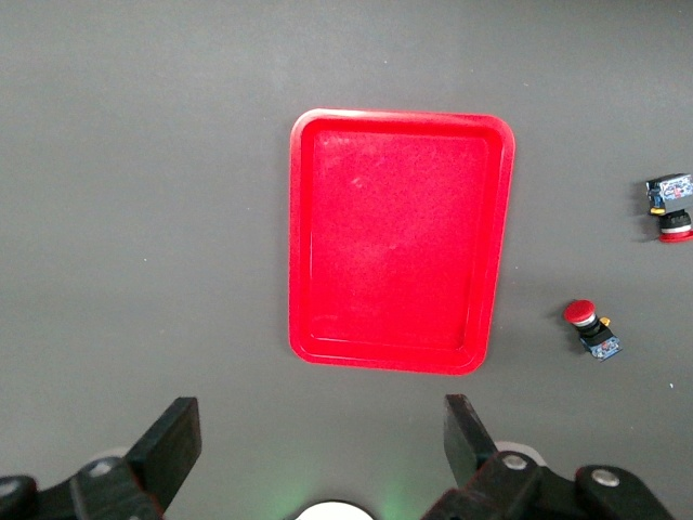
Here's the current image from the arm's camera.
Operator: Is the red tray near x=399, y=238 less than 10 inches from where the fingers end?
Robot: no
